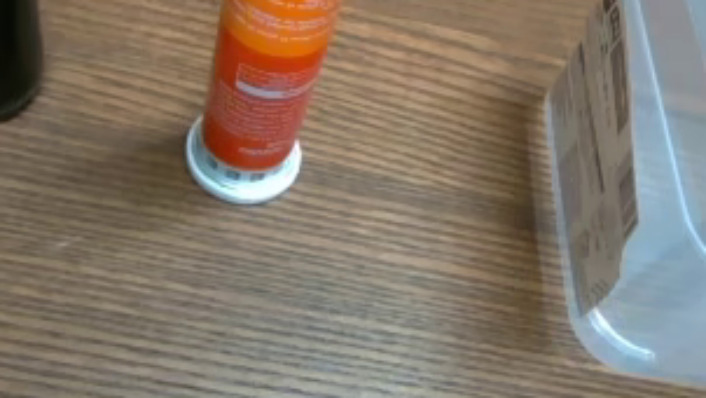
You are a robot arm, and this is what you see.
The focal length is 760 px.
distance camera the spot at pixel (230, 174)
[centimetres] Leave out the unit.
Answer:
21.9
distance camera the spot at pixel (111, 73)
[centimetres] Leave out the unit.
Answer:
23.9
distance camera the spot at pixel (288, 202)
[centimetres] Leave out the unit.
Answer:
23.1
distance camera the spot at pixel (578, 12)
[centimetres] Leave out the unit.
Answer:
31.5
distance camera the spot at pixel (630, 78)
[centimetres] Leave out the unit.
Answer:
19.9
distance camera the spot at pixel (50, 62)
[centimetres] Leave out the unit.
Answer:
23.5
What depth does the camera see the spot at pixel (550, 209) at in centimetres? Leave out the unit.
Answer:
25.5
